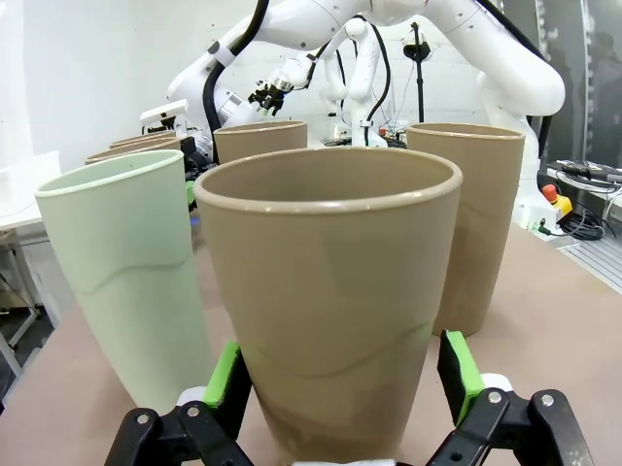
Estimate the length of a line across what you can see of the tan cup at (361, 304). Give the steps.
Physical size ≈ 6.2 cm
Edge pixels: (224, 304), (438, 304)
Apparent size = 438 - 224 = 214 px
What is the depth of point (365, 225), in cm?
6.9
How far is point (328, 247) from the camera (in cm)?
7.1
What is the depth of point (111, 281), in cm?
15.0
